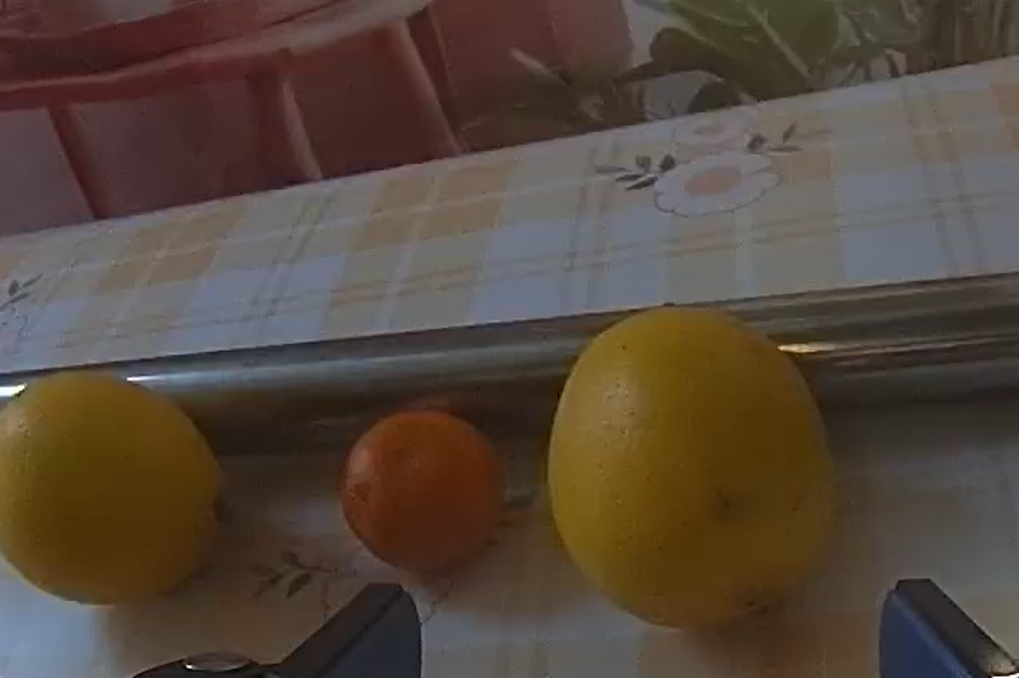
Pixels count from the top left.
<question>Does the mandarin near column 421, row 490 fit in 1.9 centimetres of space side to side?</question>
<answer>No</answer>
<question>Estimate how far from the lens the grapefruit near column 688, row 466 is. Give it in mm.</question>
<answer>I'd say 204 millimetres.</answer>
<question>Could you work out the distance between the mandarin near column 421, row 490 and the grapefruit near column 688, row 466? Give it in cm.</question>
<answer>The distance is about 7.1 centimetres.</answer>
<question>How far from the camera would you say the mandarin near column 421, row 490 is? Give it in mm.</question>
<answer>249 millimetres or so.</answer>
